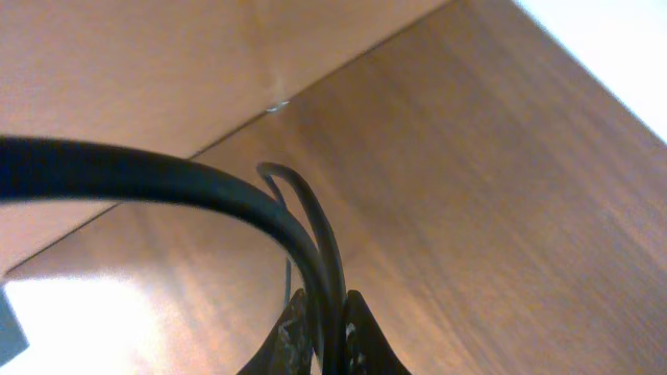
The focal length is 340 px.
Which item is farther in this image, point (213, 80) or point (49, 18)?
point (213, 80)

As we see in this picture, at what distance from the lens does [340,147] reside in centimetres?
46.0

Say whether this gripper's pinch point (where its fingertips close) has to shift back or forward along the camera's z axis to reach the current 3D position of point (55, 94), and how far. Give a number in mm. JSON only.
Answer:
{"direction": "forward", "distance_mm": 167}

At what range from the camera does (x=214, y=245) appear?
41.6cm

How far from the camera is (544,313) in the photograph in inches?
16.01

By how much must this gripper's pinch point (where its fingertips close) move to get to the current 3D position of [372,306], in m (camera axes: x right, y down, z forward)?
(0.046, 0.107, 0.306)

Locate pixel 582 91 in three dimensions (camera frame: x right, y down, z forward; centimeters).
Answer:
(37.3, -14.6, 50.4)

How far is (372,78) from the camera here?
49.4 cm

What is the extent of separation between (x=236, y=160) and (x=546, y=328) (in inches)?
17.23

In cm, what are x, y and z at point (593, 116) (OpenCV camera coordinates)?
(38.0, -10.6, 49.2)

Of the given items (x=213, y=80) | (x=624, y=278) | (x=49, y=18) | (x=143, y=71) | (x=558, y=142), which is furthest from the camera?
(x=558, y=142)

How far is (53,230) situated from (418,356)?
17.70 inches

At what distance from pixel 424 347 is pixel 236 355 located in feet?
0.709

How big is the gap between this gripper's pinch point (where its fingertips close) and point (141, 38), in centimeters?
27.8

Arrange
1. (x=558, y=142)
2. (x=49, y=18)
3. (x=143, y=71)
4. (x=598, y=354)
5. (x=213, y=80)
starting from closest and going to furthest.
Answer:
(x=49, y=18), (x=143, y=71), (x=213, y=80), (x=598, y=354), (x=558, y=142)

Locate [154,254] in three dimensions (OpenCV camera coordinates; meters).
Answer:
(-0.219, 0.081, 0.410)

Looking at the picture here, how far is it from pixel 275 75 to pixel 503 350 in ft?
1.401

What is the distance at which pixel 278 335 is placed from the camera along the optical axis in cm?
6.9

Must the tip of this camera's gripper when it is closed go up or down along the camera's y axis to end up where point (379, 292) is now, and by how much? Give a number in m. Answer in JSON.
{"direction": "down", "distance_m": 0.091}

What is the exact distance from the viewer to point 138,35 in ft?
0.869

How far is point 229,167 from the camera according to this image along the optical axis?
445 mm

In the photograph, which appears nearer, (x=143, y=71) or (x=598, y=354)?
(x=143, y=71)

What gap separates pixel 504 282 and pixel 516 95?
27.3 cm

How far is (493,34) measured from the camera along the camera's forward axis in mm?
528

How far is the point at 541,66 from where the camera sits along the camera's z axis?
0.515 meters

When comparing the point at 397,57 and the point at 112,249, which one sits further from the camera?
the point at 397,57

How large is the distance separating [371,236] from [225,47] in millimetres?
269
